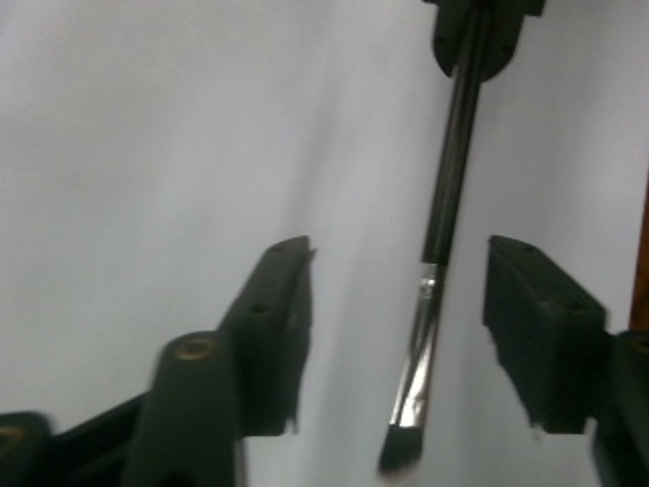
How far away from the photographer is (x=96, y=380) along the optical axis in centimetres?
16.0

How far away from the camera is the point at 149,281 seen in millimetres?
170

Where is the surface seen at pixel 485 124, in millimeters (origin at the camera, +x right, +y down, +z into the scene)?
(72, -53, 191)

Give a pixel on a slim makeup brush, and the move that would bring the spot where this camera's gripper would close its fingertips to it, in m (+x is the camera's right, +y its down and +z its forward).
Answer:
(445,218), offset (0.013, -0.014, -0.001)

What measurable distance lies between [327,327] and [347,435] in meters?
0.039

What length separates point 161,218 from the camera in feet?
0.579

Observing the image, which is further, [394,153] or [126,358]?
[394,153]

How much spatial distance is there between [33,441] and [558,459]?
0.550 ft

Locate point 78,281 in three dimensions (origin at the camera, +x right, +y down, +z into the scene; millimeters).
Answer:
(-91, 14, 169)

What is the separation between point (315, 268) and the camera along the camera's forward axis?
17.3 cm

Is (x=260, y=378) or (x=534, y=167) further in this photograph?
(x=534, y=167)

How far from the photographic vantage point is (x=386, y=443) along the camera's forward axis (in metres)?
0.105

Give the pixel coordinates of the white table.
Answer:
(130, 153)

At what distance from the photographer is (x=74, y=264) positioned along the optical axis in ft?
0.560

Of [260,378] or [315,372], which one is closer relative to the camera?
[260,378]

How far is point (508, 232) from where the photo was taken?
178 mm

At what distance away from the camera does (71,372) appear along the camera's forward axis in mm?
161

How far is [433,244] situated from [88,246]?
0.132 meters

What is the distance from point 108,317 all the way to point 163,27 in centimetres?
12.7
